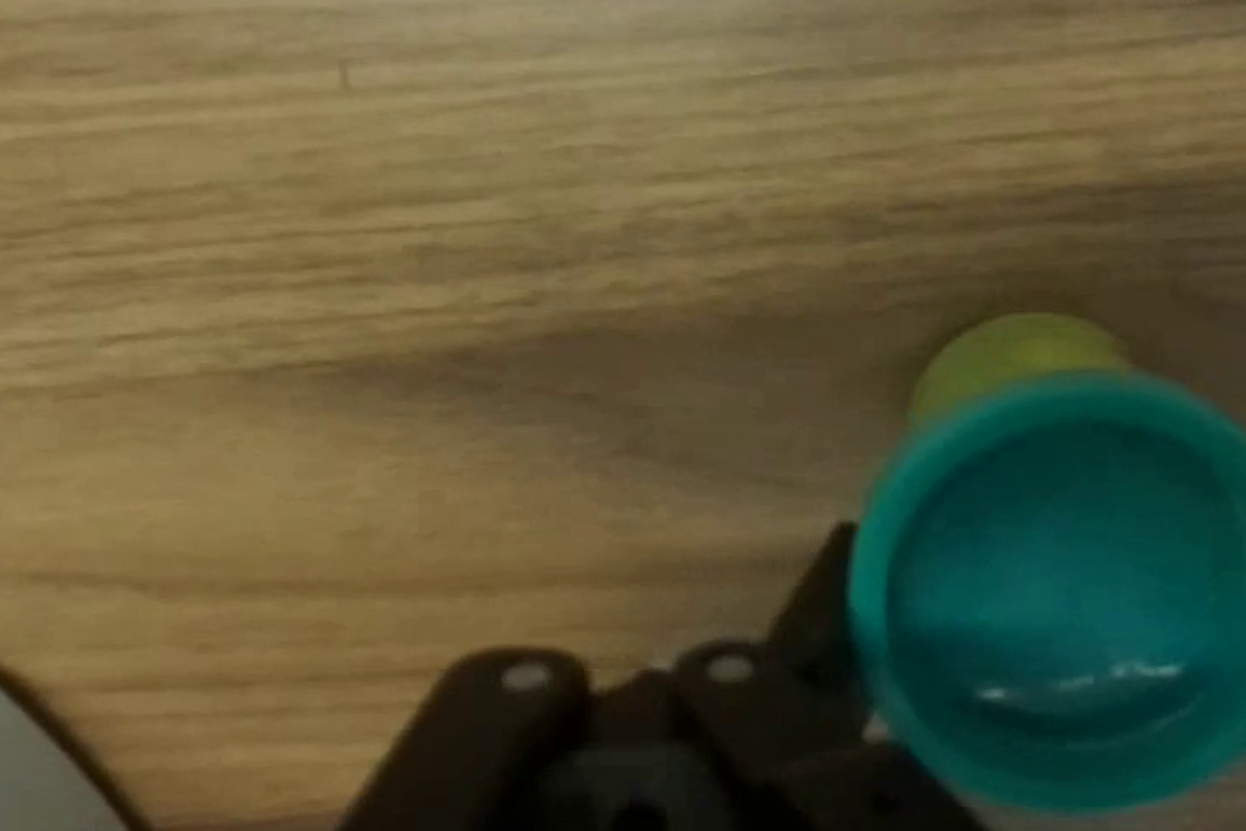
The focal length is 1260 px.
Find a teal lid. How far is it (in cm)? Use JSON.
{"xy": [1084, 556], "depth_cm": 14.3}
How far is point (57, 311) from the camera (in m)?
0.194
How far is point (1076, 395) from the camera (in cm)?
13.2
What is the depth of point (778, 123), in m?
0.179
